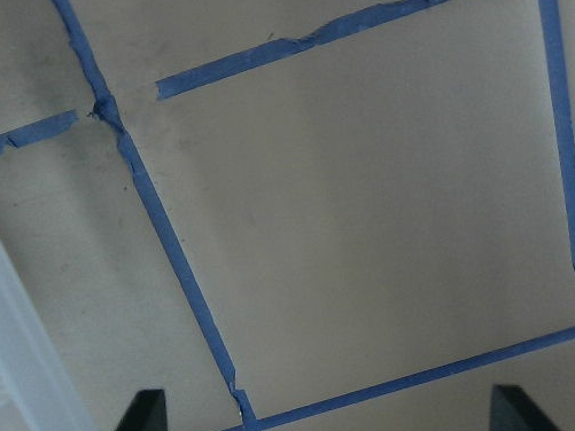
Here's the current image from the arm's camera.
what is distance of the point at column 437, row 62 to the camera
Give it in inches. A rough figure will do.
about 11 in
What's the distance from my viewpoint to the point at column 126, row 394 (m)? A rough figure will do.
about 0.36 m
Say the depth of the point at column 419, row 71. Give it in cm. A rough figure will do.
about 29 cm
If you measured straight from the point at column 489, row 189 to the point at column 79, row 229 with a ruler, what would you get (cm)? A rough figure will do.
about 24 cm
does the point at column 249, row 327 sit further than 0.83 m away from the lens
no
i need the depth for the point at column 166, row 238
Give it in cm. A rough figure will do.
about 32 cm
